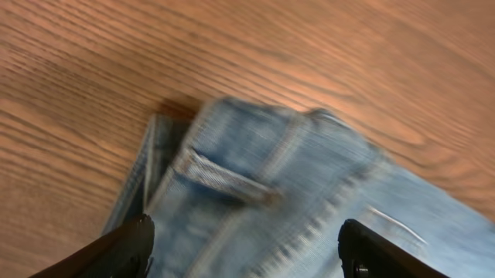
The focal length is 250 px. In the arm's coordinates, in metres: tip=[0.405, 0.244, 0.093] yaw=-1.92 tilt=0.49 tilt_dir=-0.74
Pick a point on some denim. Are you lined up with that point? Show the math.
Denim: at (251, 180)
Going straight down, the gripper lands at: (222, 184)
Offset right in the image ≈ 0.022 m
Offset up in the image ≈ 0.003 m
Image right, in the arm's axes = (cos(yaw), sin(yaw)) = (cos(-1.92), sin(-1.92)) = (-0.342, -0.940)
Image up, in the arm's axes = (-sin(yaw), cos(yaw)) = (0.940, -0.342)
Move = offset right × image right + offset up × image up = 0.022 × (-0.342, -0.940) + 0.003 × (0.940, -0.342) = (-0.005, -0.022) m
Goal = tip + move = (0.405, 0.244) + (-0.005, -0.022) = (0.400, 0.222) m
Length of the move = √((-0.005)² + (-0.022)²) = 0.023 m
Lined up (within 0.02 m)? 0.023 ≥ 0.02, so no
